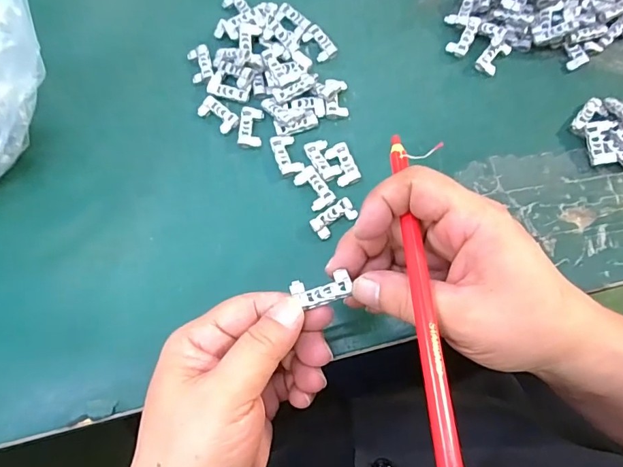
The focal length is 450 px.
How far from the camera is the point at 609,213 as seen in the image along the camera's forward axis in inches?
11.34

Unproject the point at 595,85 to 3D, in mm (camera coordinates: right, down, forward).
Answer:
(207, -108, 320)

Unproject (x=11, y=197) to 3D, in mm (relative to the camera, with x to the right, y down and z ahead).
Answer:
(-208, -25, 327)

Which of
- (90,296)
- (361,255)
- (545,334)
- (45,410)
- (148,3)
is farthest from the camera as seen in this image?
(148,3)

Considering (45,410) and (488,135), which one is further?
(488,135)

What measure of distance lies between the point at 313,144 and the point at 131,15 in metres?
0.20

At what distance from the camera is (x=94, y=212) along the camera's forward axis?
0.32 m

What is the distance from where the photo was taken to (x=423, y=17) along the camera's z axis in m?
0.35

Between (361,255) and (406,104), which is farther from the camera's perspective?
(406,104)

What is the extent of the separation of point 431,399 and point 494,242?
0.229 ft

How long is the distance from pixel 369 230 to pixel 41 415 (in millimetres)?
223

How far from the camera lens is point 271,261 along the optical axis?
0.29 m

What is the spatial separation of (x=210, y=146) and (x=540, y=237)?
0.769 ft

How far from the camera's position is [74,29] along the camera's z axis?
38.1 cm

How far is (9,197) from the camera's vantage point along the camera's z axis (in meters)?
0.33

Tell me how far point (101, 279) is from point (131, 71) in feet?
0.54

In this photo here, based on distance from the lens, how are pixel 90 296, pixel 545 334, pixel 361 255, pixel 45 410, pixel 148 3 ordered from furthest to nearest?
pixel 148 3 > pixel 90 296 > pixel 45 410 > pixel 361 255 > pixel 545 334

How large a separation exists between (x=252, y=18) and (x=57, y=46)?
0.16 m

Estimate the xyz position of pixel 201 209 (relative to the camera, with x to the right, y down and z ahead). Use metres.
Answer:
(-0.075, -0.017, 0.314)

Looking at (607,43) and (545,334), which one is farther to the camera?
(607,43)

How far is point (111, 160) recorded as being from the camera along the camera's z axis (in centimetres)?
33.4

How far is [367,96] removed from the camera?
333 mm

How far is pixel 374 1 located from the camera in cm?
36.4
